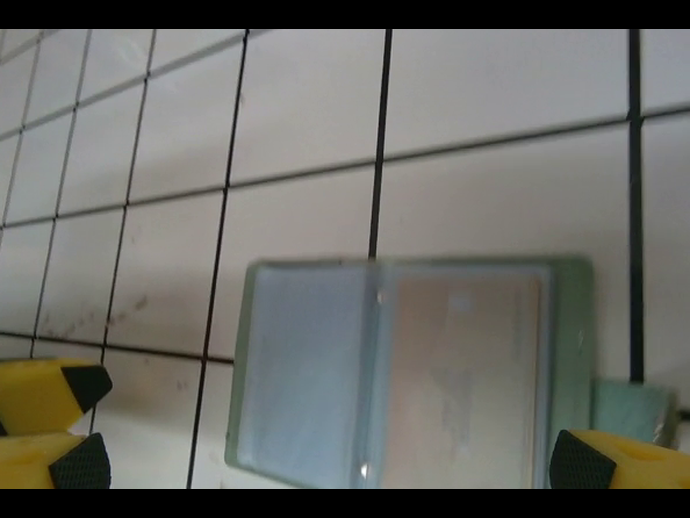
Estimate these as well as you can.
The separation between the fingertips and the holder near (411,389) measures 4 in.
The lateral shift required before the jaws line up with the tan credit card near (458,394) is 2 in right.
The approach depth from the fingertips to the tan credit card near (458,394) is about 3 in.
